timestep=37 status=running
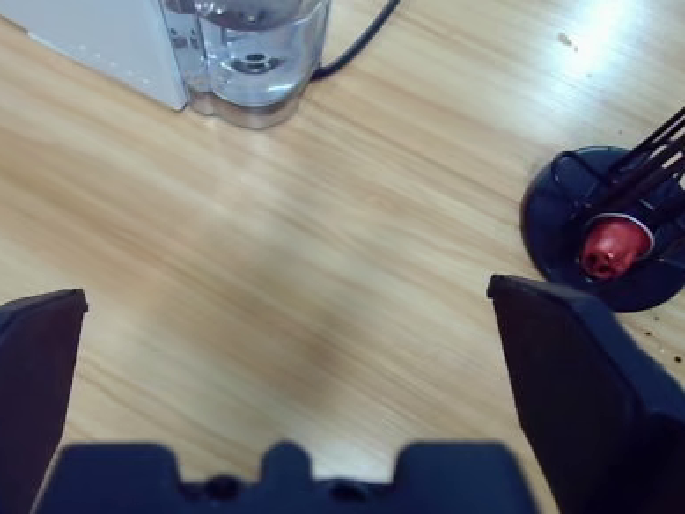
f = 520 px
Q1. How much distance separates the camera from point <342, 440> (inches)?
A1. 11.7 in

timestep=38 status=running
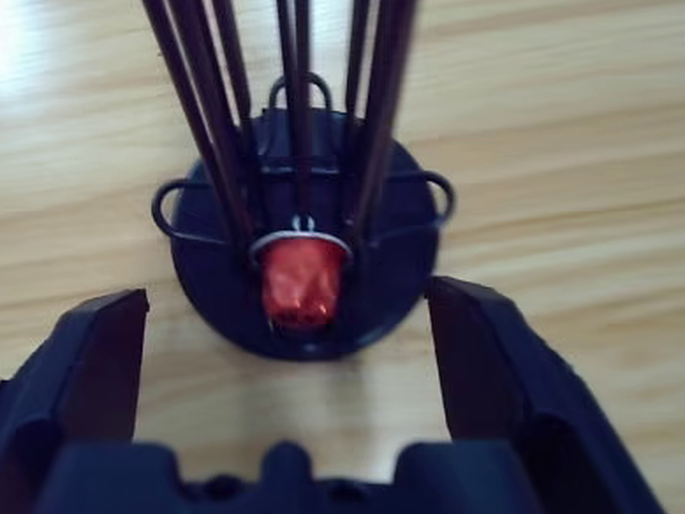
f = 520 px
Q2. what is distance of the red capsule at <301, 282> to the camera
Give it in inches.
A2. 6.9 in

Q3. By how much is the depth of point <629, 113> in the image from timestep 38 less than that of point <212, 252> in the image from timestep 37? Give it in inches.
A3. 2.8 in

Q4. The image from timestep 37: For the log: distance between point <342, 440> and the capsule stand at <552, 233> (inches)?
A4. 7.3 in

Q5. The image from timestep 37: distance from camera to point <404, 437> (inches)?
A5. 11.9 in

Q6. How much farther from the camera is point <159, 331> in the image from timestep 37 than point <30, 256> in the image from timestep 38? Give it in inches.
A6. 3.6 in

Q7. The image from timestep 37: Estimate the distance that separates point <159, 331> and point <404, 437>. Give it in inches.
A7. 6.3 in

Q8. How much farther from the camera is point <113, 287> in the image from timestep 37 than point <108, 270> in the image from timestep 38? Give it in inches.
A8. 3.8 in

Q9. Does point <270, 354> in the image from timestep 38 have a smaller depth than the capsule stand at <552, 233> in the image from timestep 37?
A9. yes

